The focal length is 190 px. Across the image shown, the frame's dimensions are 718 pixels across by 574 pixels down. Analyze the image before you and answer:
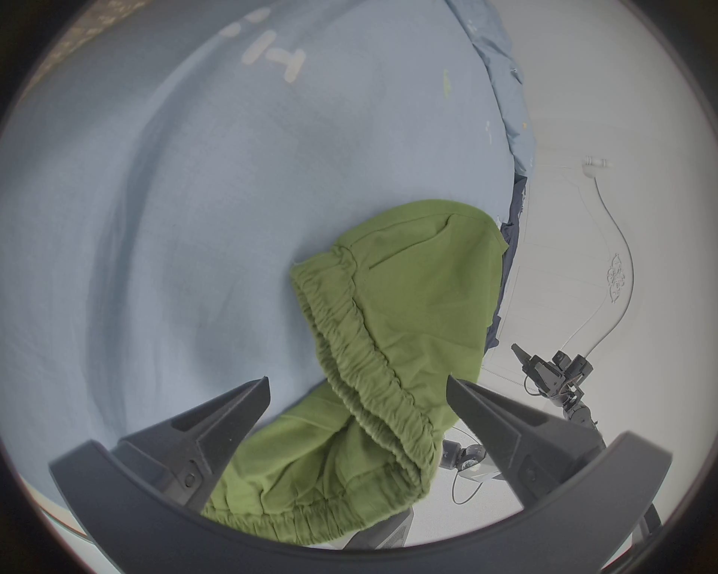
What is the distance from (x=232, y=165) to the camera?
63 millimetres

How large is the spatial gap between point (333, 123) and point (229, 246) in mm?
85

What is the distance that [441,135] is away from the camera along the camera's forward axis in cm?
16.0

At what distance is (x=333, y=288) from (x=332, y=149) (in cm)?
7.6

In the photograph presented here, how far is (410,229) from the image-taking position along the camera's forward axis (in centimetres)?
13.9

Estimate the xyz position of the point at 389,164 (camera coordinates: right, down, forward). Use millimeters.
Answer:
(21, -87, 123)

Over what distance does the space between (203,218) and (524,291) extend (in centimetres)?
110.2

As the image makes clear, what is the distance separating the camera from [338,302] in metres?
0.103

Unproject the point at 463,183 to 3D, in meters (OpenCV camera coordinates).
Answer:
(0.136, -0.136, 0.216)

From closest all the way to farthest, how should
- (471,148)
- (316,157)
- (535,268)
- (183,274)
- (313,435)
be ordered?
1. (183,274)
2. (316,157)
3. (313,435)
4. (471,148)
5. (535,268)

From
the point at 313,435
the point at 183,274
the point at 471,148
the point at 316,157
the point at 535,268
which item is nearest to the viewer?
the point at 183,274

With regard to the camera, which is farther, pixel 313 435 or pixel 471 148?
pixel 471 148

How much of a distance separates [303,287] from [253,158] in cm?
6.5

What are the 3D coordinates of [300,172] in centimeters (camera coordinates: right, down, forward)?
(-2.9, -5.7, 8.5)

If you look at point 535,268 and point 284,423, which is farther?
point 535,268

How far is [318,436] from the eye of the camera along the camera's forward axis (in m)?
0.109

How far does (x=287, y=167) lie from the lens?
0.261ft

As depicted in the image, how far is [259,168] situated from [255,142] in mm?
12

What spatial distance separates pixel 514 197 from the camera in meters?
0.531

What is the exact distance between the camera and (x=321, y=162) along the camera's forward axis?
0.090 metres

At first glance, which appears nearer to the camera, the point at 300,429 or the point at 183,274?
the point at 183,274

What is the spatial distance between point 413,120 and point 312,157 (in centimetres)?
11.1

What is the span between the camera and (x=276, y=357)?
10.2 centimetres
